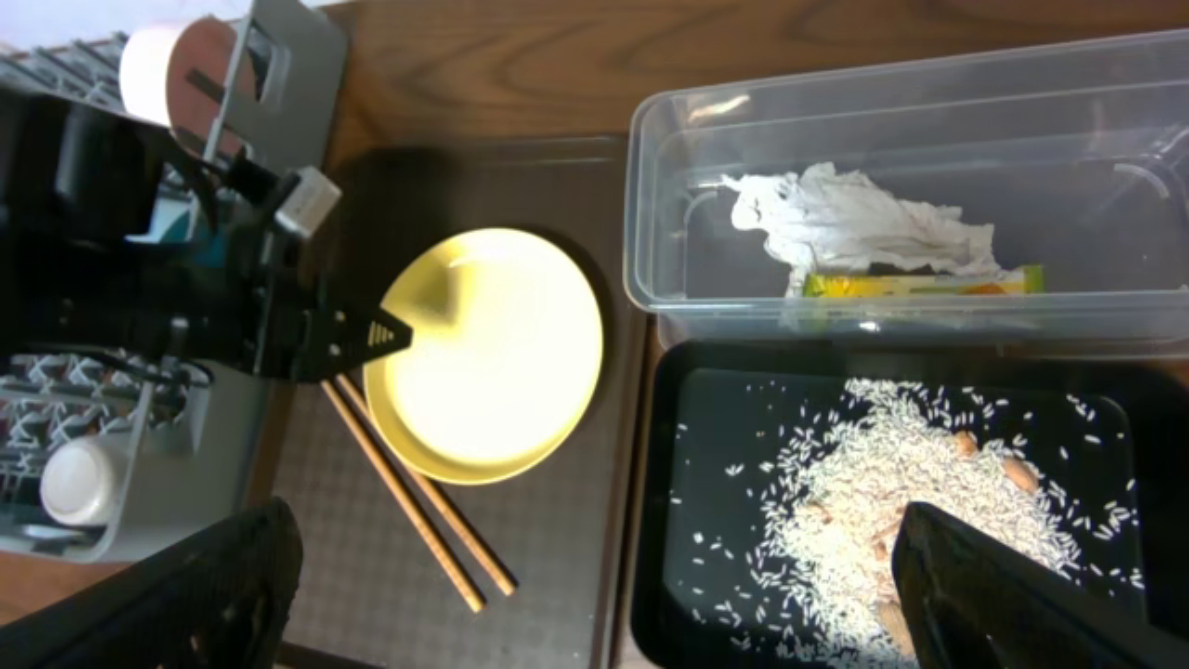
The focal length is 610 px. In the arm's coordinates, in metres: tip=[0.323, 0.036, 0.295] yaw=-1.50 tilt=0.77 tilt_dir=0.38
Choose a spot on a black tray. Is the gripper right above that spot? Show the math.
Black tray: pixel (716, 424)
Where the gripper would land: (731, 526)
Gap right in the picture ≈ -0.007 m
Gap up in the picture ≈ 0.063 m
Picture right, in the arm's axes = (cos(yaw), sin(yaw)) = (cos(-1.50), sin(-1.50)) = (0.071, -0.997)
Picture up, in the arm's axes = (-sin(yaw), cos(yaw)) = (0.997, 0.071)
Move = gap right × picture right + gap up × picture up = -0.007 × (0.071, -0.997) + 0.063 × (0.997, 0.071) = (0.062, 0.011) m
Target = tip + move = (0.323, 0.036) + (0.062, 0.011) = (0.385, 0.047) m
Distance to move = √(0.062² + 0.011²) = 0.063 m
Lined up (within 0.02 m)? 0.063 ≥ 0.02, so no
